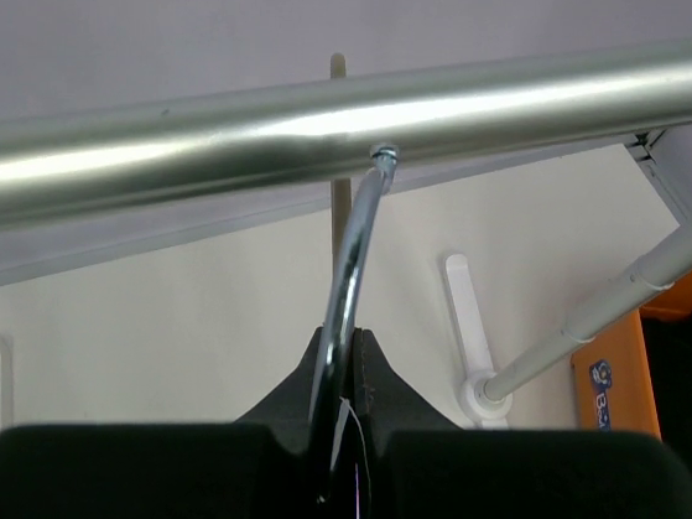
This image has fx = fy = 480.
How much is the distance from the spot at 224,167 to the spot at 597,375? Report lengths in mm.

520

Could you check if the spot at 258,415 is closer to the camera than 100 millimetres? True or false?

true

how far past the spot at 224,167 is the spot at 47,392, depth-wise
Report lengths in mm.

435

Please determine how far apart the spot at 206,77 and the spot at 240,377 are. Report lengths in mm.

320

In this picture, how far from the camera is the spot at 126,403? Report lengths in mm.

530

